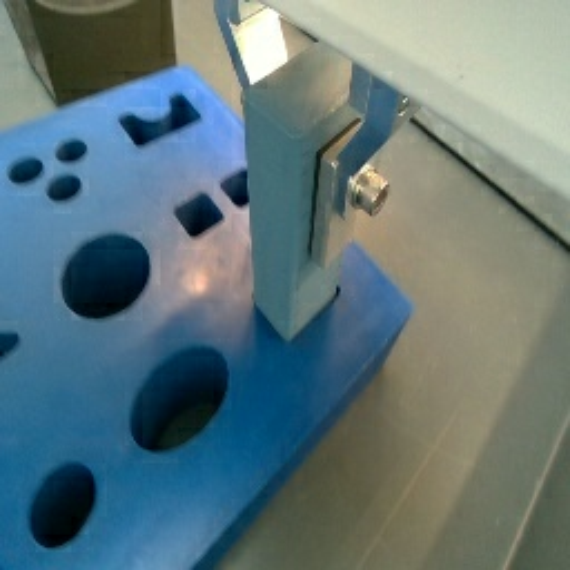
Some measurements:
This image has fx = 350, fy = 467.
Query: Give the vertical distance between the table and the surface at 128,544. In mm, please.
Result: 49 mm.
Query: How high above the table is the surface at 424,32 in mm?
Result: 171 mm.
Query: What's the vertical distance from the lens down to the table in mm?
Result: 196 mm.
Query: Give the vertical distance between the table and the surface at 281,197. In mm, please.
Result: 115 mm.
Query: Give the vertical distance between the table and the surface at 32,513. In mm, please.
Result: 47 mm.
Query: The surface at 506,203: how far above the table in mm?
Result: 0 mm.
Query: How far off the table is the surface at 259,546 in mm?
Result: 0 mm.
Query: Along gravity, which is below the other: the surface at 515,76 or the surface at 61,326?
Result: The surface at 61,326.
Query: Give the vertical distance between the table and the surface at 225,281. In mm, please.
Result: 49 mm.
